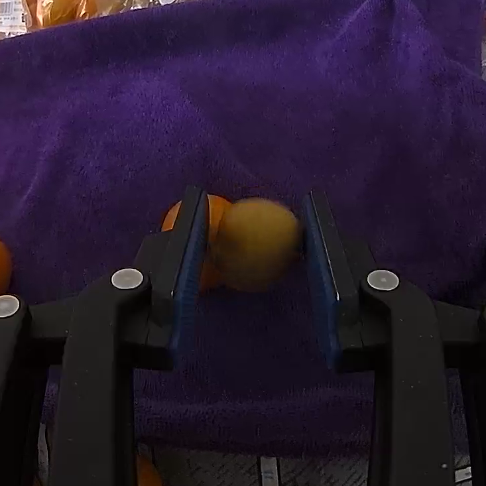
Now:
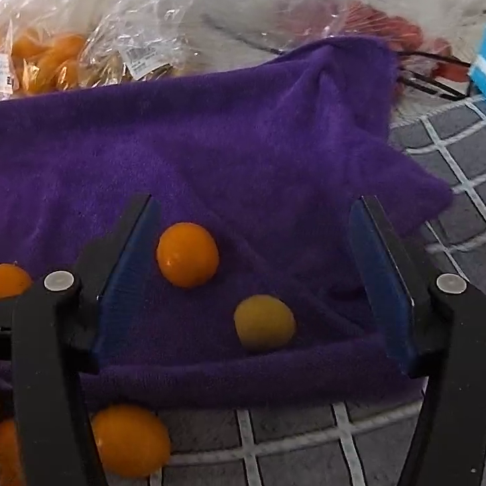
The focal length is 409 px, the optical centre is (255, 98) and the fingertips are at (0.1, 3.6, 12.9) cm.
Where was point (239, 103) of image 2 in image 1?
[291, 30]
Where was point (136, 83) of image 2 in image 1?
[162, 8]
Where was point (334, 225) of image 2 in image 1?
[419, 195]
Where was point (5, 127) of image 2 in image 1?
[11, 68]
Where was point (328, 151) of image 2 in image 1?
[410, 91]
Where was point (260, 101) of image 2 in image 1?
[318, 27]
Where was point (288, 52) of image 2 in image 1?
out of view
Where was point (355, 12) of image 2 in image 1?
out of view
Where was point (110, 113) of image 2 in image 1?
[131, 45]
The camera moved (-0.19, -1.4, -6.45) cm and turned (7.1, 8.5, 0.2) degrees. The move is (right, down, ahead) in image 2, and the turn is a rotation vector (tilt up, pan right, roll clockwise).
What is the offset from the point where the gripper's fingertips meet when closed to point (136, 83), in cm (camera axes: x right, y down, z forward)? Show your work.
Same point in image 1: (162, 8)
Lens distortion: small
With the camera's turn undone = (162, 8) rotated by (-7.1, -8.5, -0.2) degrees = (98, 58)
Disparity in x = 98 - 136 = -38 px
Pixels from centre = 98 - 255 = -157 px
Depth = (focal length · move right - pixels from centre · move ahead) / disparity = (409 · (-0.19) - (-157) · (-6.45)) / (-38) = (-77.71 - 1012.65) / (-38) = -1090.36 / (-38) = 28.7 cm
Right of the camera ≈ -8.6 cm
Down from the camera ≈ -1.1 cm
From the fingertips = (right, down, depth) - fingertips = (-8.6, -1.1, 28.7) - (0.1, 3.6, 12.9) = (-8.7, -4.7, 15.8) cm
Would closing now pinch that exact spot? no
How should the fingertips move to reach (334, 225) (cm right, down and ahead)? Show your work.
Same point in image 1: (419, 195)
Lens distortion: too large to triangulate
Depth ≈ 21.9 cm
Right of the camera ≈ 4.4 cm
Down from the camera ≈ 7.1 cm
From the fingertips = (right, down, depth) - fingertips = (4.4, 7.1, 21.9) - (0.1, 3.6, 12.9) = (4.3, 3.5, 9.0) cm
Would closing now pinch that exact spot? no
